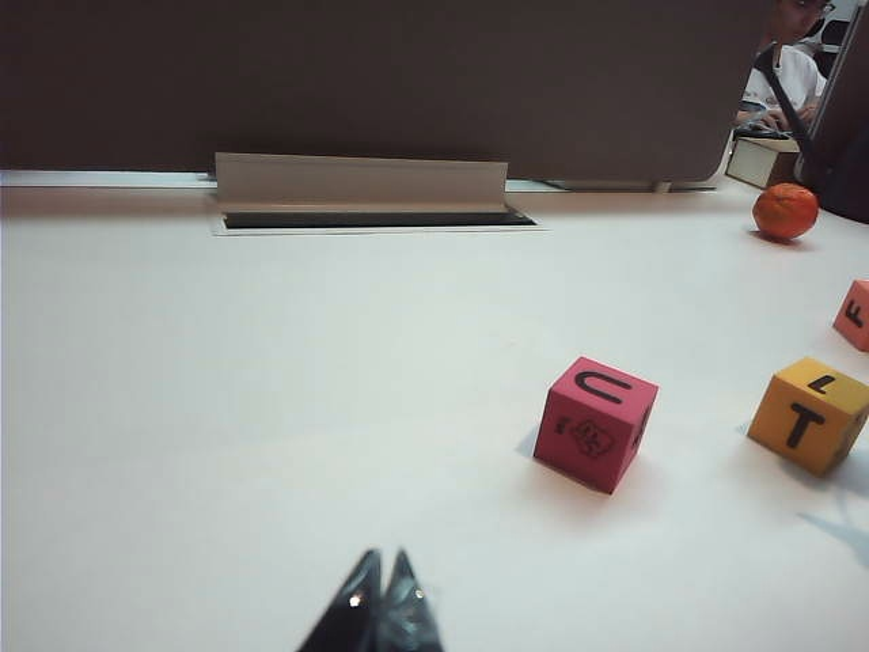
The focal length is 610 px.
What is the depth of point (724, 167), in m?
1.125
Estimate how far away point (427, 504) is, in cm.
33.0
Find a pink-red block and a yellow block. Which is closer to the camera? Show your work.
Pink-red block: pixel (599, 406), depth: about 34.0 cm
Yellow block: pixel (812, 410), depth: about 38.6 cm
Depths: 34.0 < 38.6
Closer: pink-red block
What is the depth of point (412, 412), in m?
0.401
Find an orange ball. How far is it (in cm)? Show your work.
Position in the image: (785, 207)
Opposite edges: (785, 184), (785, 238)
Apparent size = 238 - 184 = 54 px
True size: about 7.2 cm
Distance from the camera = focal length * true size / apparent size = 610 * 7.2 / 54 = 81.3 cm
